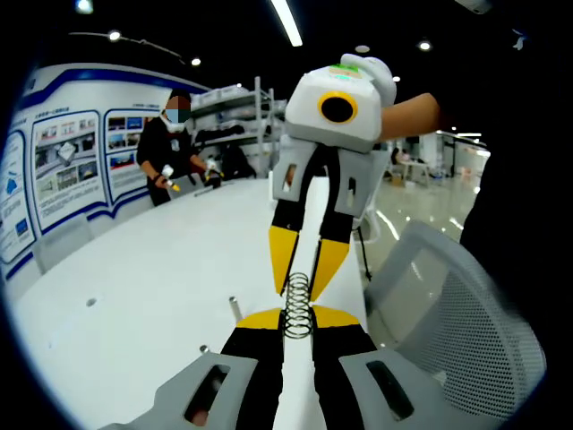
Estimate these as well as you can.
### I need to know which is nearer the camera, the spot at [229, 117] or the spot at [396, 252].
the spot at [396, 252]

### The spot at [182, 224] is less than 3 ft from camera, true?
yes

### Relative to the spot at [242, 261], how far back does the spot at [215, 141] sit? Use feet.
around 5.7 ft

### How much is the distance from the spot at [396, 252] to the spot at [215, 141]? Use feet.
around 8.2 ft

### Is the spot at [133, 202] more in the foreground than the spot at [252, 147]?
yes

